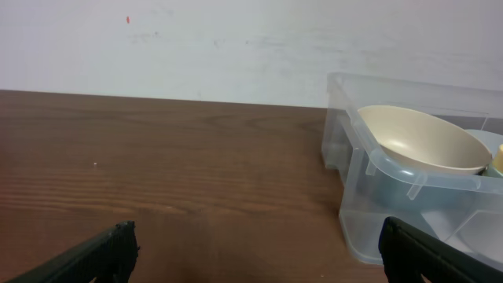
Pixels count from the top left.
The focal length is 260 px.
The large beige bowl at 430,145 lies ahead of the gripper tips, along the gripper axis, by 28cm.
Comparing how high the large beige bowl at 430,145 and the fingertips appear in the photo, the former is higher.
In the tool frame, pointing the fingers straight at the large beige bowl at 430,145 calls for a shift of 27cm to the right and 10cm down.
